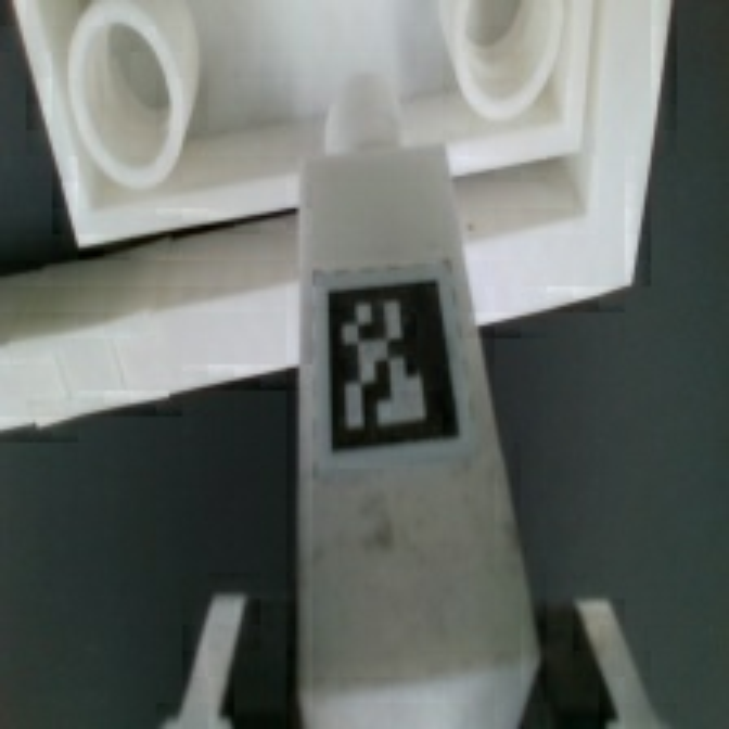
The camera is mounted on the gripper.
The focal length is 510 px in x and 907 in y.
Question: How far into the scene is the surface at (157,183), counting from the camera? Answer in metres.
Answer: 0.168 m

Question: How far into the scene is the surface at (170,366), counting from the camera? Answer in metres.
Answer: 0.187 m

Question: How far into the scene is the surface at (437,86), counting from the camera? Answer in metres.
Answer: 0.185 m

Question: How far into the scene is the surface at (632,467), counting from the camera? Answer in metres.
Answer: 0.260 m

